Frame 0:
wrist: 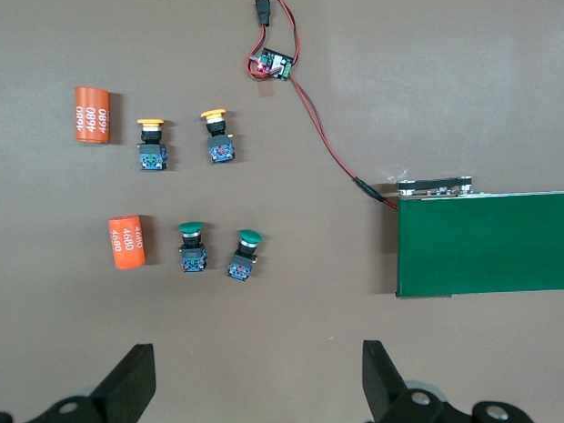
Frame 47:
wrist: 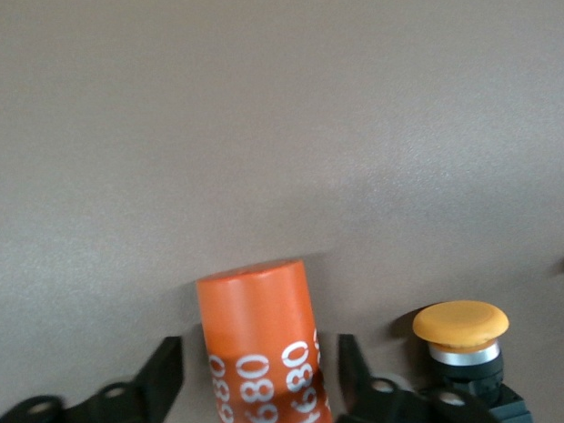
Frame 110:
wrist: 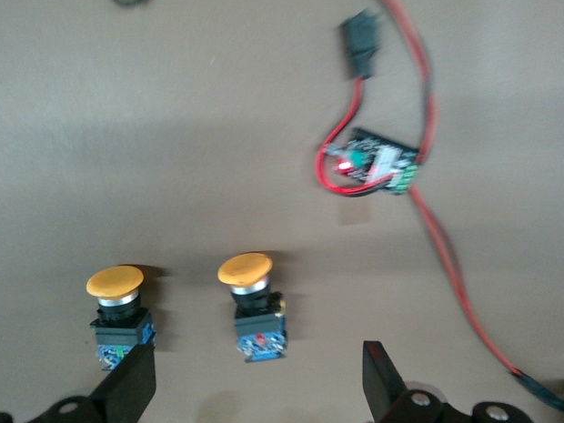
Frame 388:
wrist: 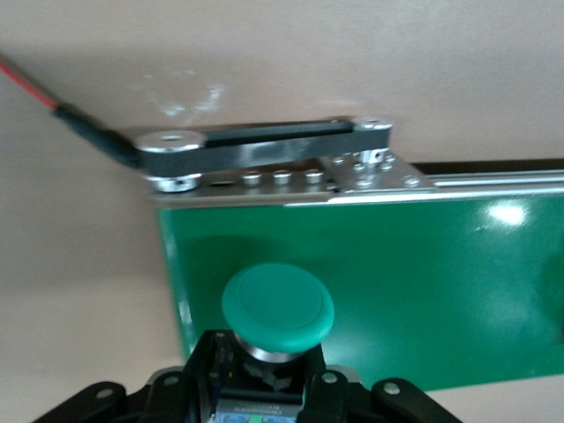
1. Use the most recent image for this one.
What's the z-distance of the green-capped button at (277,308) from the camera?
13.0 cm
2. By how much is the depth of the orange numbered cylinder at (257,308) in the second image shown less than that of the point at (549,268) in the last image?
7.0 cm
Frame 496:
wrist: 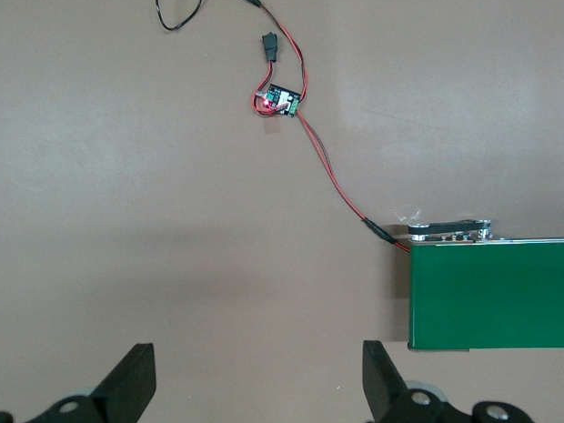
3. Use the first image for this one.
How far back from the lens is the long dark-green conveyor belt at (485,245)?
51.6 cm
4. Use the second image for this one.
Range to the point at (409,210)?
17.7 cm
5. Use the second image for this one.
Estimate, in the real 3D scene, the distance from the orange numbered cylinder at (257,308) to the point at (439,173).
11.6 cm
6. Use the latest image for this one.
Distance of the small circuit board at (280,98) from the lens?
52.0 cm
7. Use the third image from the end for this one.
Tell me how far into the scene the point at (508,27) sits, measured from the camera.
23.0 cm
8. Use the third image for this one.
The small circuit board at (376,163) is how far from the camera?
24.5 cm
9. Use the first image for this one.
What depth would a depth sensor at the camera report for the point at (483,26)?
53.6 cm
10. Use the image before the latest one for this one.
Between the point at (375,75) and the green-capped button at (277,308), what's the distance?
15.1 cm
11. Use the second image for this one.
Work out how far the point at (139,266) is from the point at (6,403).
8.4 cm
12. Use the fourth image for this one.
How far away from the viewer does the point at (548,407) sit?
41.7 cm
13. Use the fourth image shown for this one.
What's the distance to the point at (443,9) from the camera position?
19.7 cm
